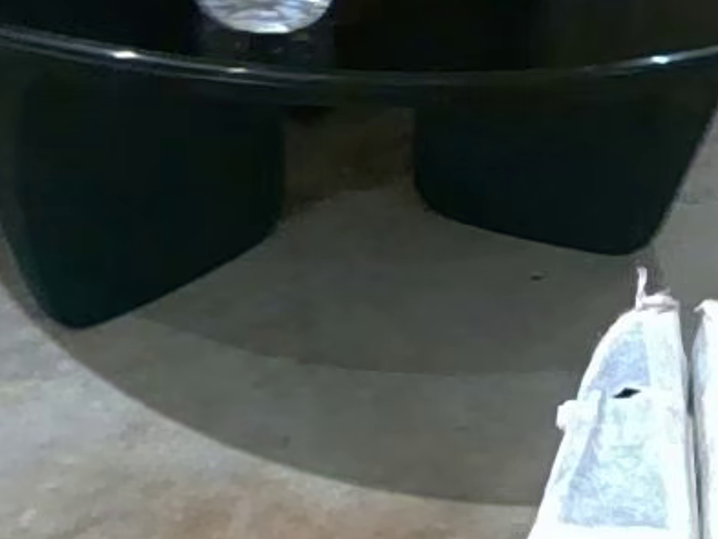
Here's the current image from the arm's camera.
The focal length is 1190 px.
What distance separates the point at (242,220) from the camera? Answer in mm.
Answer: 1114 millimetres, roughly.
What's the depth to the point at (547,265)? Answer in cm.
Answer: Estimated at 114.6 centimetres.
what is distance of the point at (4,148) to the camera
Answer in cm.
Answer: About 88.9 centimetres.
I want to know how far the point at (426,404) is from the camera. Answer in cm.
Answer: That's 101.0 centimetres.
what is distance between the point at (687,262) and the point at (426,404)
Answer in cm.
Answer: ~32.9 centimetres
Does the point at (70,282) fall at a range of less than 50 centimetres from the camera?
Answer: no
